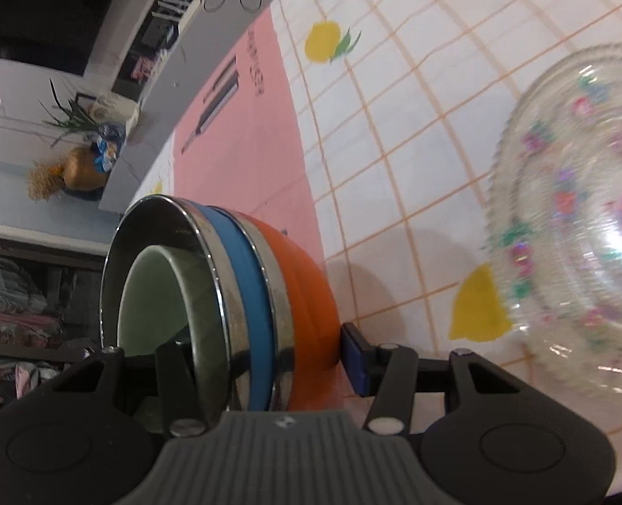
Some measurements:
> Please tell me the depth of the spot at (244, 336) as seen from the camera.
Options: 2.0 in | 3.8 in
3.8 in
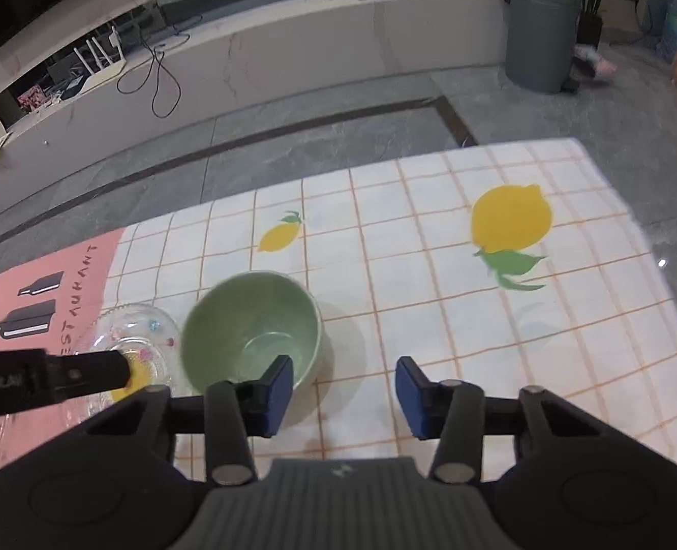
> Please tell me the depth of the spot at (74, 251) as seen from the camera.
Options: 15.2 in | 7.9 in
15.2 in
